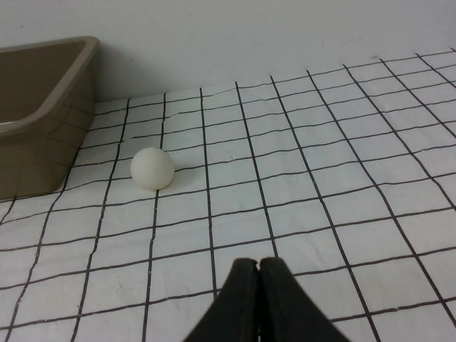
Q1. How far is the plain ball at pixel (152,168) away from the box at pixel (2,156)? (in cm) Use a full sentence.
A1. The distance of the plain ball at pixel (152,168) from the box at pixel (2,156) is about 13.3 cm.

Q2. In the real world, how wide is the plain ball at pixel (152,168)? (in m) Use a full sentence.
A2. The plain ball at pixel (152,168) is roughly 0.042 m across.

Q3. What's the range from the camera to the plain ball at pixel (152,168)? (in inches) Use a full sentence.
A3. The plain ball at pixel (152,168) lies at roughly 15.6 in from the camera.

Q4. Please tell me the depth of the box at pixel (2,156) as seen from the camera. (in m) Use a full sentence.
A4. Seen from the camera, the box at pixel (2,156) lies at a depth of 0.389 m.

